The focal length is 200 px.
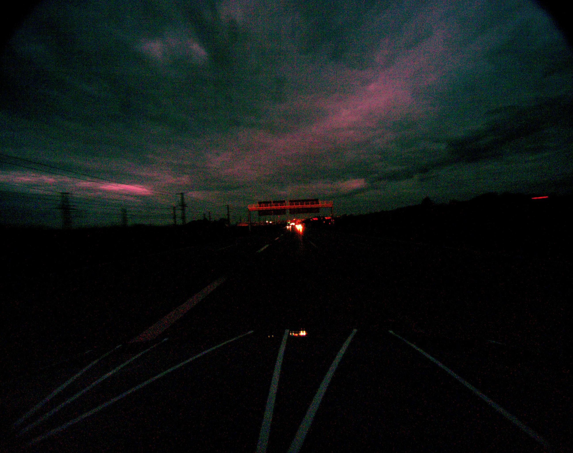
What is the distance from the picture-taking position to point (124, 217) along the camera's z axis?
5363 cm

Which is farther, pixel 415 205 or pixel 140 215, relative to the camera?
pixel 415 205

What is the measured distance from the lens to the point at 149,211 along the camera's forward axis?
49.3m

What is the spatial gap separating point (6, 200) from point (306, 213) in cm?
5324

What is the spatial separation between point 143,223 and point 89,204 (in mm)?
17551

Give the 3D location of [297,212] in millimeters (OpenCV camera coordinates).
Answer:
(2808, -4742, 60580)

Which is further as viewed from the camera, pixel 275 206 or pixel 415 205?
pixel 415 205

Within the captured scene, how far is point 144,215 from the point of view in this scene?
53.9 m

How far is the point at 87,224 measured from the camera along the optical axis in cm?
1758

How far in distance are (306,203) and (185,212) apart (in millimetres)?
35195

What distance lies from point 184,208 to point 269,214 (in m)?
24.3

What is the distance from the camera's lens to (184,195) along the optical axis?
57.8 m

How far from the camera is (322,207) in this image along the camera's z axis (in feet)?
196

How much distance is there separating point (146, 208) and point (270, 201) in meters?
30.7

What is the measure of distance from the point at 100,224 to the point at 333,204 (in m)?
51.7

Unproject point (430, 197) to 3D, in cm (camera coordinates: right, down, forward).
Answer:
(5038, -1098, 7109)

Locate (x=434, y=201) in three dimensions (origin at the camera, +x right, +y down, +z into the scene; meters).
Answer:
(42.27, -7.74, 57.78)

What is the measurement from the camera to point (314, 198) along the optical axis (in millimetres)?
60264

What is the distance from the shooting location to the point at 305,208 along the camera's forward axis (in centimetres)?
5922

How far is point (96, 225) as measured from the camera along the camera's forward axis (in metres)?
16.1
